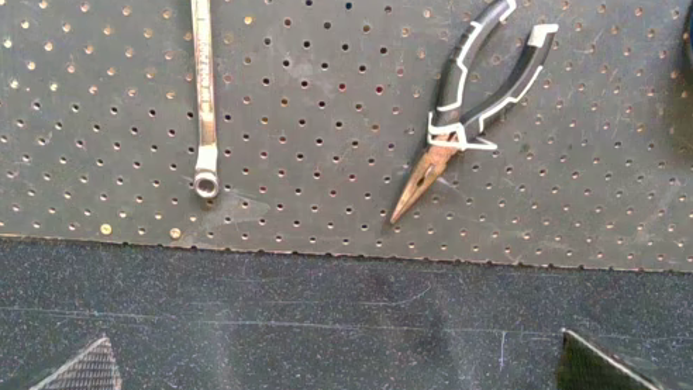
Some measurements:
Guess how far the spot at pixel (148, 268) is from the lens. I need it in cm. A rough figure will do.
33 cm

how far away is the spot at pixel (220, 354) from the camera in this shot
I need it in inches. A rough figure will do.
11 in

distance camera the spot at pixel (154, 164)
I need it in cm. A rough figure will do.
32 cm

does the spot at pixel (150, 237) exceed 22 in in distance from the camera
no

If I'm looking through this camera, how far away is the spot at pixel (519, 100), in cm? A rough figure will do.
33 cm

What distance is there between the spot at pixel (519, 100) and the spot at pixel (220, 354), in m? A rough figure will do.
0.26 m

